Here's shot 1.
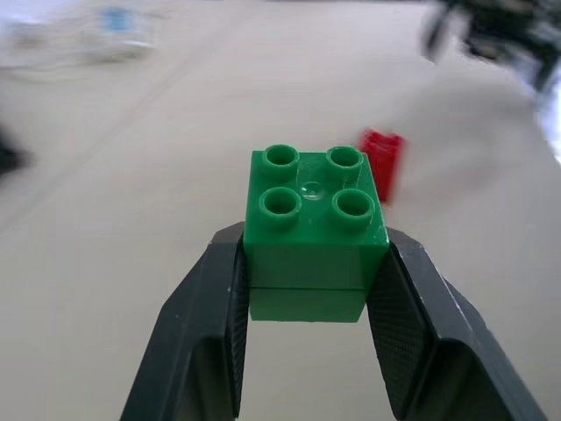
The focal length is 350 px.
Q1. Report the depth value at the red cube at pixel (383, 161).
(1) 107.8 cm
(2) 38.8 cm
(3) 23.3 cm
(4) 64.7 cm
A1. 3

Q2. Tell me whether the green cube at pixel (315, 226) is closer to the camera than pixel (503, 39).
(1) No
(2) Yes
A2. 2

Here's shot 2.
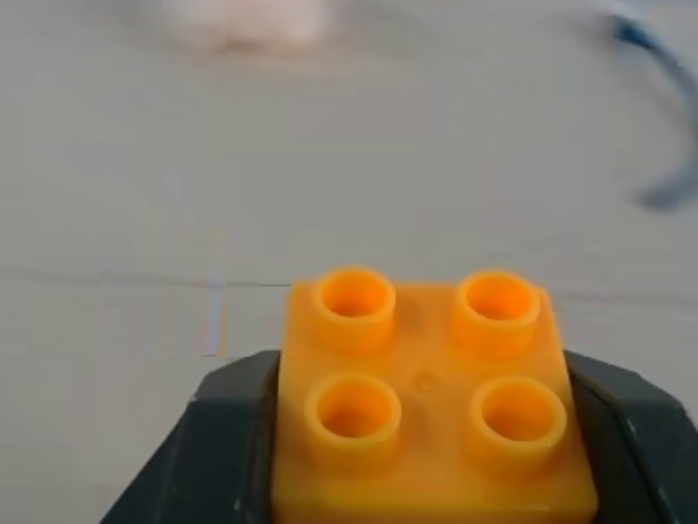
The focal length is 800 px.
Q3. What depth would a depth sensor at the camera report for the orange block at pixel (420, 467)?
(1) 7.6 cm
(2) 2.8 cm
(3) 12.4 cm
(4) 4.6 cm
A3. 1

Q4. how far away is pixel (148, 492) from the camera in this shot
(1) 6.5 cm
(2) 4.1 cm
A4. 1

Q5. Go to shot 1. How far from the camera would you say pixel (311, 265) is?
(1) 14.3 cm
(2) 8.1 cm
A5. 2

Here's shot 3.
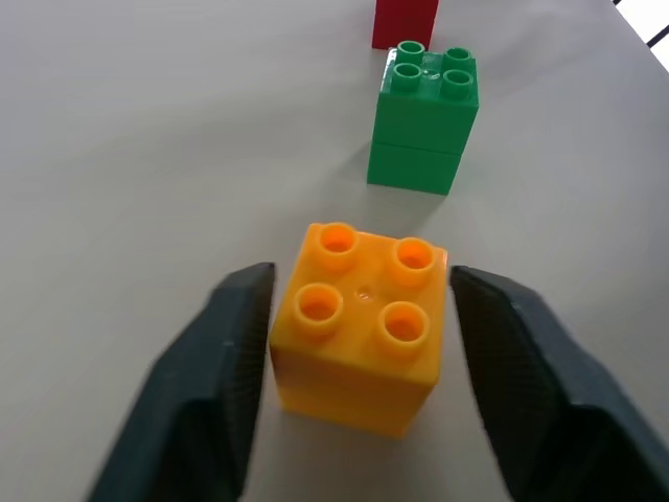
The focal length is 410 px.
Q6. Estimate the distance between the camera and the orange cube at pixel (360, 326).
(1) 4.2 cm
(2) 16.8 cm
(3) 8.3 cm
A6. 3

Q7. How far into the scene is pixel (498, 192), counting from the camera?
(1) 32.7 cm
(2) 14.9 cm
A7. 2

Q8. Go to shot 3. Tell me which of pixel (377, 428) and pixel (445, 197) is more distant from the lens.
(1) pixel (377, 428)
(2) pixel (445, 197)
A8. 2

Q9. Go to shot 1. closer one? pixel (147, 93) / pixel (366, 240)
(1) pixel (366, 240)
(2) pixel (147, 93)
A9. 1

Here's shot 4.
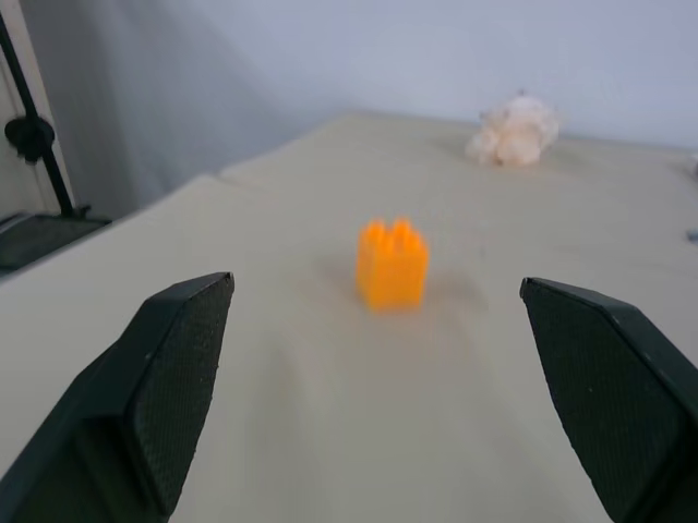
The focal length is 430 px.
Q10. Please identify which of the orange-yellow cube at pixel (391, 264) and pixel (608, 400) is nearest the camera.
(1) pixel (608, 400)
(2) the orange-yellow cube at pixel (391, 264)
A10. 1

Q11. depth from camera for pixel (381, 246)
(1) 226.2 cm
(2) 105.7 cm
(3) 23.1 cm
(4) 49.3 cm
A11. 3

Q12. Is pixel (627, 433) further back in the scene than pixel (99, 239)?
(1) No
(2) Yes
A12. 1

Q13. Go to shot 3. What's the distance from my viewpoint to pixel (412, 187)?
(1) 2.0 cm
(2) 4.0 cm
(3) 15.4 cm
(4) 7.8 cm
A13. 3

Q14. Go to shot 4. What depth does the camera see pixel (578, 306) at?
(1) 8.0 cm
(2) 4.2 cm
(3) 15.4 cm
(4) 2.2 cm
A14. 1

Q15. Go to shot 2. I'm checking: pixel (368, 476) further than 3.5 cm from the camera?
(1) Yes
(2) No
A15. 1

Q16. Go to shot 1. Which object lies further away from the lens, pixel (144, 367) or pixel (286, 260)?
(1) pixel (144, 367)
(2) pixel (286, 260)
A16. 2

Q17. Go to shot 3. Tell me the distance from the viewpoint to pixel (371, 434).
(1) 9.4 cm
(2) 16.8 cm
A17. 1

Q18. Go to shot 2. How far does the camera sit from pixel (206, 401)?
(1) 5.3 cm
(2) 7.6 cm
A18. 2

